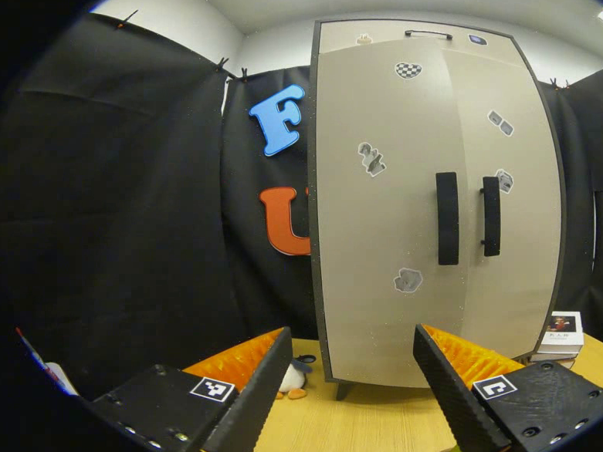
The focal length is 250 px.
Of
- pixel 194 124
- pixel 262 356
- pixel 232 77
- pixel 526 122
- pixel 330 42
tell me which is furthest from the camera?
pixel 232 77

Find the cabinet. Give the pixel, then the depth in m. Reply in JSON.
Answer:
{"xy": [434, 202], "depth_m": 0.252}

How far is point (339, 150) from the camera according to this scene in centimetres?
29.6

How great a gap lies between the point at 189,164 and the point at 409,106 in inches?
31.68

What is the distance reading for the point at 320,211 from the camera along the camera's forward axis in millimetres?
308

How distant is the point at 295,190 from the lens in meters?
0.940

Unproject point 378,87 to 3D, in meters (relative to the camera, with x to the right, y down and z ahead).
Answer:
(0.094, -0.213, 0.271)

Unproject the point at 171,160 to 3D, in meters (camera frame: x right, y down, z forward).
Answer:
(-0.469, -0.249, 0.758)

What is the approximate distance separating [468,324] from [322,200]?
0.275 meters

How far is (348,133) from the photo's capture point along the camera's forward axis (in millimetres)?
290

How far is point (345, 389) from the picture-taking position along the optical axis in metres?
0.392

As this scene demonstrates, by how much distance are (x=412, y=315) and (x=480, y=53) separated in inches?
18.29

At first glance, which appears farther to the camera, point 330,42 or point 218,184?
point 218,184

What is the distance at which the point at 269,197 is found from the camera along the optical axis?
3.170ft

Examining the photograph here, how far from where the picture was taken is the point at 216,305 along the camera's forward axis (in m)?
0.918

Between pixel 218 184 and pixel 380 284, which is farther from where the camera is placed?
pixel 218 184

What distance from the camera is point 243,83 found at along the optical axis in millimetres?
959

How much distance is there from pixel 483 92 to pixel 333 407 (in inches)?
25.63
